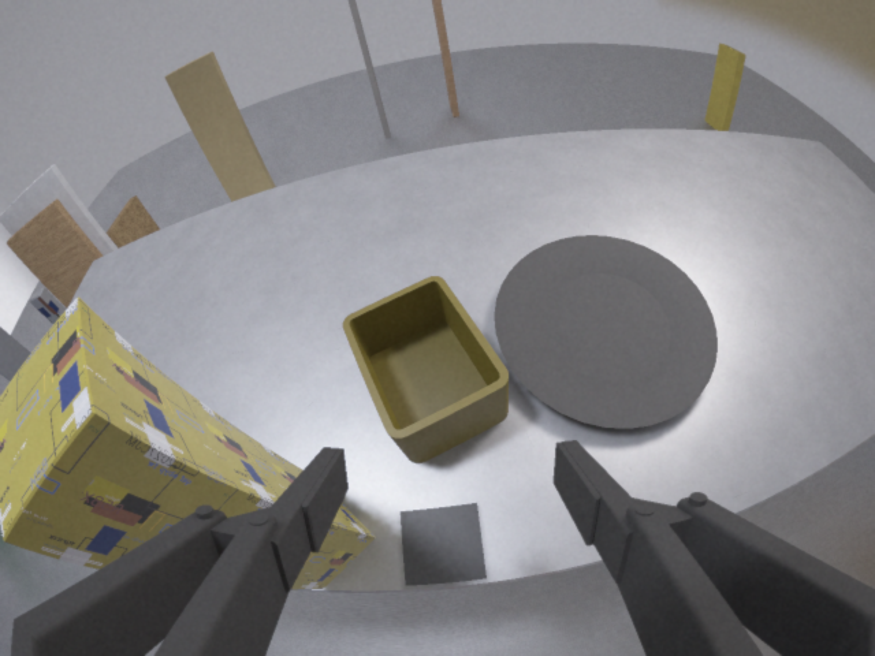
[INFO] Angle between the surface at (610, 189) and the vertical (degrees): 90°
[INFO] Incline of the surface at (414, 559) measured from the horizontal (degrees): 0°
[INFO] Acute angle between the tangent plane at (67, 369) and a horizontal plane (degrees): 0°
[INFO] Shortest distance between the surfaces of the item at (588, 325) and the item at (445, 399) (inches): 0.7 inches
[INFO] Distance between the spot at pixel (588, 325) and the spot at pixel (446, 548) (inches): 9.5 inches
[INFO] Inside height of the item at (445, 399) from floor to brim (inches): 2.4 inches
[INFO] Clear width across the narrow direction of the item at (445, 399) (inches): 3.3 inches
